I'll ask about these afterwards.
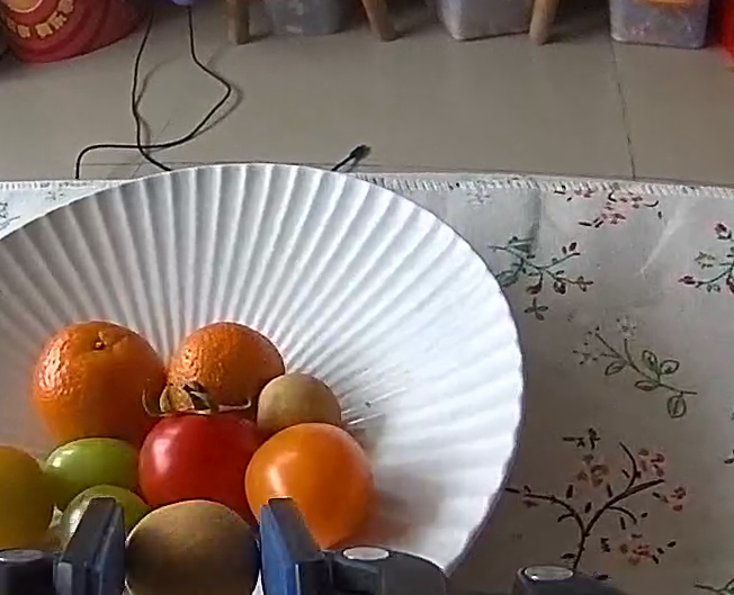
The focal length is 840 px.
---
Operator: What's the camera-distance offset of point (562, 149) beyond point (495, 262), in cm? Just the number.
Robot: 63.4
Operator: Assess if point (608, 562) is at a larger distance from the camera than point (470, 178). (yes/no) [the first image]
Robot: No
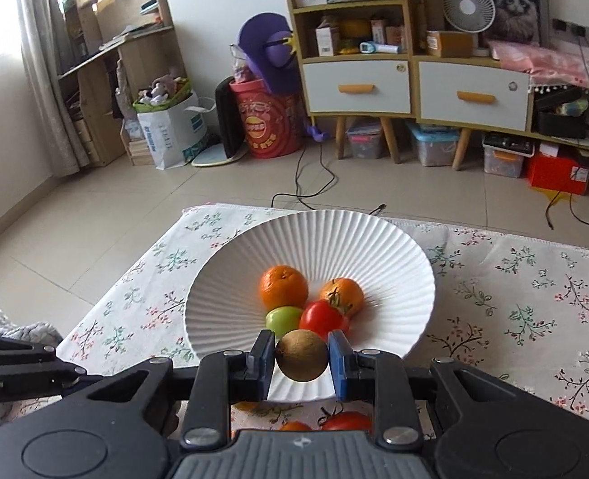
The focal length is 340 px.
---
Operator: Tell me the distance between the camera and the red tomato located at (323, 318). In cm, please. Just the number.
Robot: 24.0
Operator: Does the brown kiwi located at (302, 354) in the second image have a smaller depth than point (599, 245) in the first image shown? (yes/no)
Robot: Yes
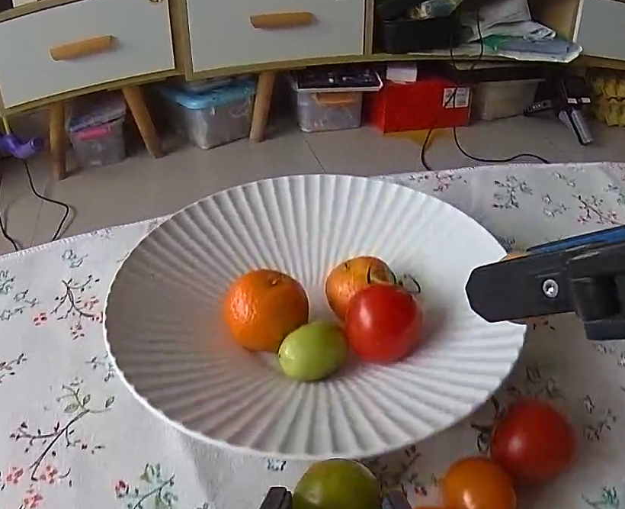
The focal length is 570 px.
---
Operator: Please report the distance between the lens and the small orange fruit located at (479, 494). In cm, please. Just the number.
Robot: 20.1
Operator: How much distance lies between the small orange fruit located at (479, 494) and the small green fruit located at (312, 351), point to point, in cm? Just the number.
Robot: 9.9
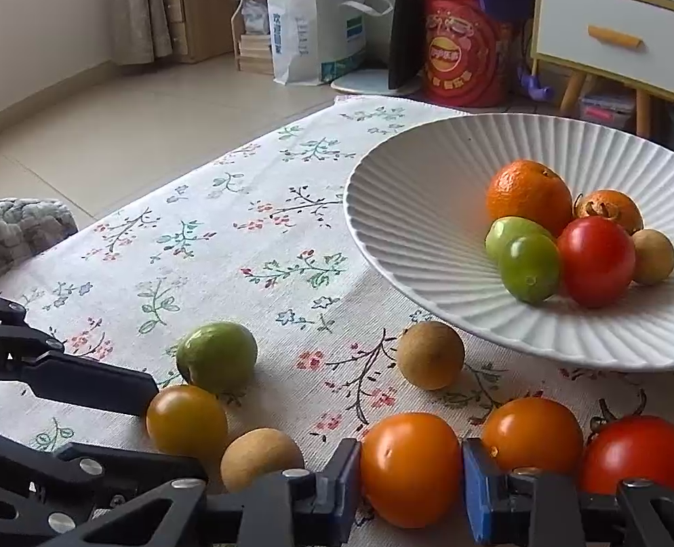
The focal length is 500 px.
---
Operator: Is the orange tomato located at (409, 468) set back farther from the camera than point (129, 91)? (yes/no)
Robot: No
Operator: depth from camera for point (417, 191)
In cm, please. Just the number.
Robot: 24.6
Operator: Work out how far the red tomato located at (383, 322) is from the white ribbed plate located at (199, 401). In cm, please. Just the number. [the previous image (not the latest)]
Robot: 8.9
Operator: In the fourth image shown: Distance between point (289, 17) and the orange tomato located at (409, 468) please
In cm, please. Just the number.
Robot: 152.0
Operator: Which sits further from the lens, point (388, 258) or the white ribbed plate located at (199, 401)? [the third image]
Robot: point (388, 258)
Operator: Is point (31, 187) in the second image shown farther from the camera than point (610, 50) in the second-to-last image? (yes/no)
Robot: Yes
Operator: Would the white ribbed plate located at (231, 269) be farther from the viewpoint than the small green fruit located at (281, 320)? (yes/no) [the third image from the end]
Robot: Yes
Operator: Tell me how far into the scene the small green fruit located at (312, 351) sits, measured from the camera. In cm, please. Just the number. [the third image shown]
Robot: 25.8
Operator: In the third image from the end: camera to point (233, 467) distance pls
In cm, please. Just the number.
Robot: 4.6
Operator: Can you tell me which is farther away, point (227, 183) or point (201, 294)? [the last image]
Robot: point (227, 183)
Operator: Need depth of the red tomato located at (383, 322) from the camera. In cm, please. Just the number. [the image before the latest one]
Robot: 25.6
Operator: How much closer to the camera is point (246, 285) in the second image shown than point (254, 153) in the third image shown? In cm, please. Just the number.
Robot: 89.9
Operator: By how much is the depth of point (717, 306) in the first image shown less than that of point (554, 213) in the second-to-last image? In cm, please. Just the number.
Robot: 12.4
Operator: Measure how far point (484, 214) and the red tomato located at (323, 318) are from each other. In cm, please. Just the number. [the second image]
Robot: 83.3
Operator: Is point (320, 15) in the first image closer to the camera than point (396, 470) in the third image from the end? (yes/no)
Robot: No
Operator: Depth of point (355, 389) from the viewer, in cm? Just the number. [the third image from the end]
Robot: 9.1
